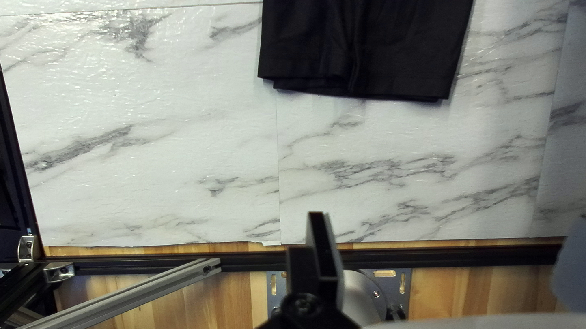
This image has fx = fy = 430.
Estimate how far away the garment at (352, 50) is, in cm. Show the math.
Physical size ≈ 20.8 cm
Edge pixels: (260, 50), (460, 50)
Size in pixels = 460 − 260 = 200 px
Depth = focal length × physical size ÷ size in pixels = 430 × 20.8 ÷ 200 = 44.7 cm
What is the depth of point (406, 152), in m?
0.50
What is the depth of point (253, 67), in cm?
47.1
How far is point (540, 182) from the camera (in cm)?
50.4
